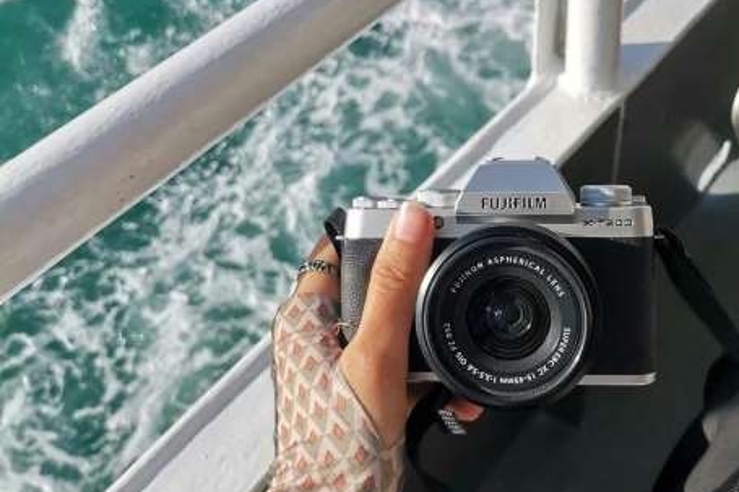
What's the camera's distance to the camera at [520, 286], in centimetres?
62.1 cm

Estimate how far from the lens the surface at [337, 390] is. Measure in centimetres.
58.1 cm

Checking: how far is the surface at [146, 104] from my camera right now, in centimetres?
58.8 cm

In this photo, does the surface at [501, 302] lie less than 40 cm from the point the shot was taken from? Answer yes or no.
No

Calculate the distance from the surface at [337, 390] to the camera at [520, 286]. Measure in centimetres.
8.6 cm

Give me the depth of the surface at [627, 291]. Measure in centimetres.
64.5 cm

